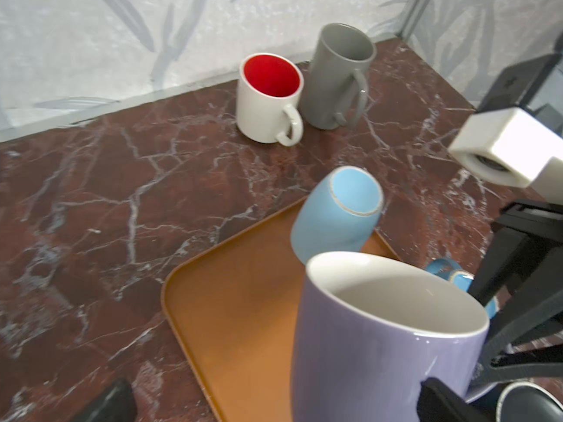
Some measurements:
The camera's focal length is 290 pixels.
### Judged from the camera's view, is the sentence 'the grey mug located at (320,106) is not on the gripper's right' true or false?
False

### Viewing this photo on a small screen that starts at the top and scrolls down, which of the white-dotted blue ceramic mug located at (340,212) or the grey mug located at (320,106) comes into view first?
The grey mug

